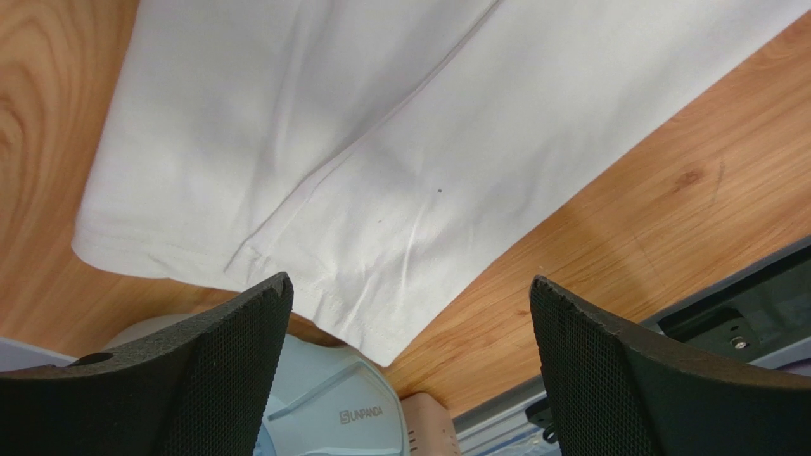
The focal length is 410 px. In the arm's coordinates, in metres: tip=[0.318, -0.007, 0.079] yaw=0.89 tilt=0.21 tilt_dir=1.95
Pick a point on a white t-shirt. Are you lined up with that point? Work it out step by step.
White t-shirt: pixel (381, 143)
Spot straight below the gripper: (395, 181)
Offset right in the image ~ -0.006 m
Offset up in the image ~ 0.021 m
Image right, in the arm's axes = (cos(yaw), sin(yaw)) = (cos(0.89), sin(0.89)) = (0.629, 0.777)
Image up, in the arm's axes = (-sin(yaw), cos(yaw)) = (-0.777, 0.629)
Move = offset right * image right + offset up * image up = -0.006 * (0.629, 0.777) + 0.021 * (-0.777, 0.629) = (-0.020, 0.009) m
New position = tip + move = (0.318, -0.007) + (-0.020, 0.009) = (0.298, 0.002) m
Distance to move = sqrt((-0.020)**2 + 0.009**2) = 0.022 m
Lined up (within 0.02 m)? 0.022 >= 0.02, so no
